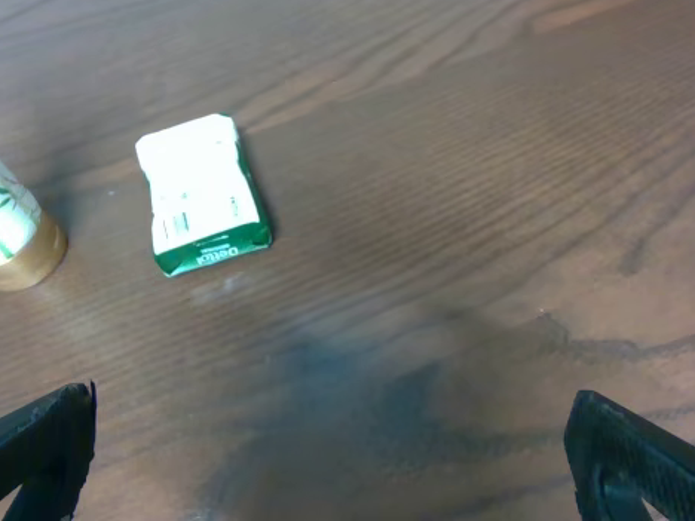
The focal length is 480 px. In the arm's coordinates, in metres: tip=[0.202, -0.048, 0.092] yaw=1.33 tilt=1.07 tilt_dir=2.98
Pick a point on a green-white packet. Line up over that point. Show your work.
Green-white packet: at (202, 196)
Where the gripper would land: (369, 511)
Gap right in the picture ~ -0.076 m
Gap up in the picture ~ 0.138 m
Picture right, in the arm's axes = (cos(yaw), sin(yaw)) = (cos(1.33), sin(1.33)) = (0.238, 0.971)
Picture up, in the arm's axes = (-sin(yaw), cos(yaw)) = (-0.971, 0.238)
Move = gap right * picture right + gap up * picture up = -0.076 * (0.238, 0.971) + 0.138 * (-0.971, 0.238) = (-0.152, -0.041) m
Target = tip + move = (0.202, -0.048) + (-0.152, -0.041) = (0.050, -0.089) m
Length of the move = sqrt((-0.152)**2 + (-0.041)**2) = 0.157 m
Lined up before moving (within 0.02 m)? 0.157 >= 0.02, so no
